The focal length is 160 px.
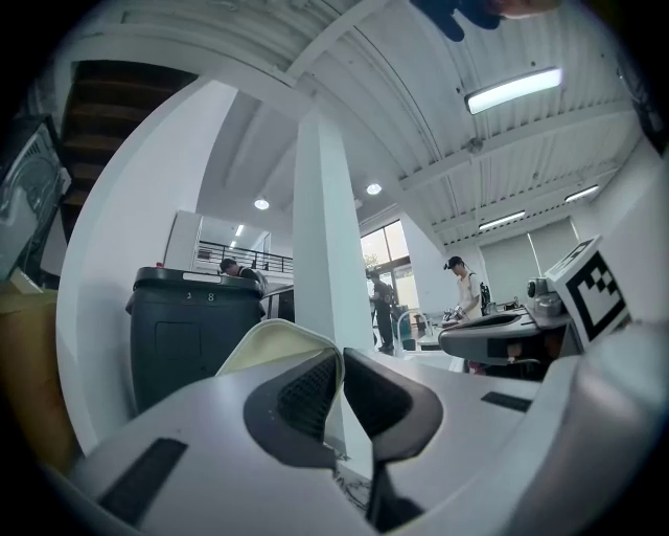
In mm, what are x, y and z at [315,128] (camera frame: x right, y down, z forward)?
(-132, -842, 758)

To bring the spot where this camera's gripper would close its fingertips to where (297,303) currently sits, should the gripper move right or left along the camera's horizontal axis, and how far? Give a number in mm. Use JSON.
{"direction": "left", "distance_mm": 169}

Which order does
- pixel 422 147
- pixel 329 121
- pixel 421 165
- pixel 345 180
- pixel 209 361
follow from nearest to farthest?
1. pixel 209 361
2. pixel 345 180
3. pixel 329 121
4. pixel 422 147
5. pixel 421 165

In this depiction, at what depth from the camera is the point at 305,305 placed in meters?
0.576

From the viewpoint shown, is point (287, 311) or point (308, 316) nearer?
point (308, 316)

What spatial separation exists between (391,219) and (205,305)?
593.8 cm

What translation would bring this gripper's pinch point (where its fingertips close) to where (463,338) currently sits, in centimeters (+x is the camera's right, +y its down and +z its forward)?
(12.2, 1.9, 1.9)

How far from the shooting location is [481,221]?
2.877 meters

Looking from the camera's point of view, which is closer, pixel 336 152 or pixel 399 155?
pixel 336 152

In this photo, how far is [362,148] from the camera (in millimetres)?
1317

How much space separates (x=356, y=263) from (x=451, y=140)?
2.115m

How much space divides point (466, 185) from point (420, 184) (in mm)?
1090

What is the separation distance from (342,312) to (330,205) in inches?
15.86

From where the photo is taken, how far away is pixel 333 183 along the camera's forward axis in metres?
0.655

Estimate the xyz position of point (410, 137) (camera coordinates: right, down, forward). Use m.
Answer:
(0.818, -1.468, 1.373)

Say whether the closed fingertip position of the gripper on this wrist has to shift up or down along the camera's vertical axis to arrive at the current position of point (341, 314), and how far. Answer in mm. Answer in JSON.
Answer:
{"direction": "down", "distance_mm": 92}

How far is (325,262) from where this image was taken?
0.520 metres

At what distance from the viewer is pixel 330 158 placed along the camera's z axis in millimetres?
707

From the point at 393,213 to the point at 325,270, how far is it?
5.738m

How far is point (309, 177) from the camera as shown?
68.8cm

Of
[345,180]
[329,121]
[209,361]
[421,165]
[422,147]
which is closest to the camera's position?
[209,361]

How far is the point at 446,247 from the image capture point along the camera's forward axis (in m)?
4.408

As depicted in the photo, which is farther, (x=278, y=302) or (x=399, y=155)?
(x=399, y=155)

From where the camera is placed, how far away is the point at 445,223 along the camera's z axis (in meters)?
3.123

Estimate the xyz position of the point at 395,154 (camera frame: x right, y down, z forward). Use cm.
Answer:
(71.1, -139.0, 161.1)

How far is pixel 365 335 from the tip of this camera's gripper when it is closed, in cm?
48.5

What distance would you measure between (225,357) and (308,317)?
1.144ft
